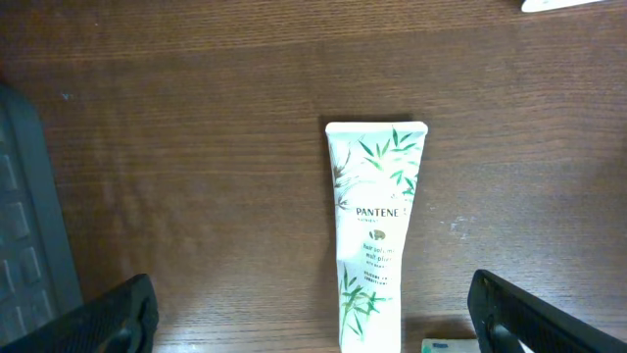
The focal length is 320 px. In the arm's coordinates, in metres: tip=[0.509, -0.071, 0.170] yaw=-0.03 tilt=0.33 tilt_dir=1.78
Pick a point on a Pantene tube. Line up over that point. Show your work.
Pantene tube: pixel (375, 148)
Going straight down, the gripper lands at: (330, 188)
Offset right in the image: about 0.035 m
Offset up in the image: about 0.035 m
Image right, in the arm's axes = (cos(yaw), sin(yaw)) = (cos(-0.03), sin(-0.03)) = (1.000, -0.030)
Image up, in the arm's axes = (-sin(yaw), cos(yaw)) = (0.030, 1.000)
Move = offset right * image right + offset up * image up = 0.035 * (1.000, -0.030) + 0.035 * (0.030, 1.000) = (0.036, 0.034) m
Target = tip + move = (0.509, -0.071) + (0.036, 0.034) = (0.545, -0.037) m
Length of the move = sqrt(0.036^2 + 0.034^2) = 0.050 m
Lined up before moving (within 0.02 m)? 0.050 >= 0.02, so no
